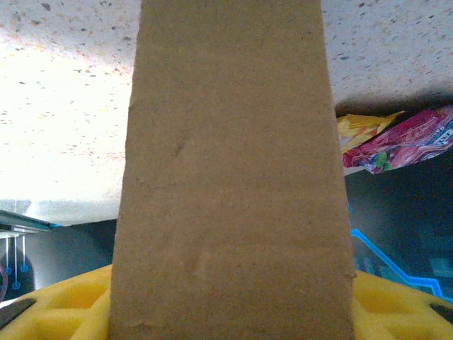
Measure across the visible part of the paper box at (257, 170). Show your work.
Real span ≈ 4.9 cm
Endpoints: (125, 170), (342, 170)
Apparent span = 342 - 125 = 217 px
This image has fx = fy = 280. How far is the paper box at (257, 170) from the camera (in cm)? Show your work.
Depth = focal length × real span / apparent span = 280 × 4.9 / 217 = 6.3 cm
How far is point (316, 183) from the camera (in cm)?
6.0
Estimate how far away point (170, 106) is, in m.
0.06
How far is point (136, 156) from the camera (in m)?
0.06
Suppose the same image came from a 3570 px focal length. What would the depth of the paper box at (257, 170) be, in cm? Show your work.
Depth = focal length × real span / apparent span = 3570 × 4.9 / 217 = 80.6 cm
